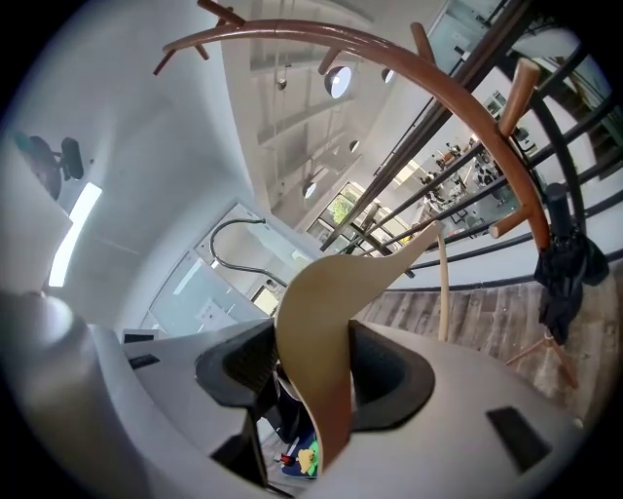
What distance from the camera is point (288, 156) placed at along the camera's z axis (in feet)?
12.925

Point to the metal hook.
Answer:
(211, 246)

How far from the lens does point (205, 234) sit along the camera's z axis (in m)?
1.788

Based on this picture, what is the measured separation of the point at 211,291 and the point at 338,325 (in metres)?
2.133

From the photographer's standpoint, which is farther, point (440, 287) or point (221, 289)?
point (221, 289)

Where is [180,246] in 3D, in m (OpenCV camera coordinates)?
(-1.880, -0.031, 1.656)

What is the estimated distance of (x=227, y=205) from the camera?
192.5cm

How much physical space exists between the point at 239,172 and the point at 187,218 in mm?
1053

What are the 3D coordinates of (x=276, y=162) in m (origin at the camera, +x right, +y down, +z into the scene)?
(-1.041, -2.369, 3.676)

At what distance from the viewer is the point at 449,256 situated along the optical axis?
877 mm

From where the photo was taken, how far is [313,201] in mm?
5486

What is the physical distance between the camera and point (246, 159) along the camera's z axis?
134.0cm

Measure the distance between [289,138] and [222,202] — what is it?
2833mm

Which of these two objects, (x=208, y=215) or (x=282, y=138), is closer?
(x=208, y=215)

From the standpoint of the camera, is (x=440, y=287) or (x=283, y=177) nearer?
(x=440, y=287)

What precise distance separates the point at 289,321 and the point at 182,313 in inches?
94.92

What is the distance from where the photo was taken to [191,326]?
1.498m

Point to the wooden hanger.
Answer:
(311,283)

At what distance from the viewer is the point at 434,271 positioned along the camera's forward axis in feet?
3.484
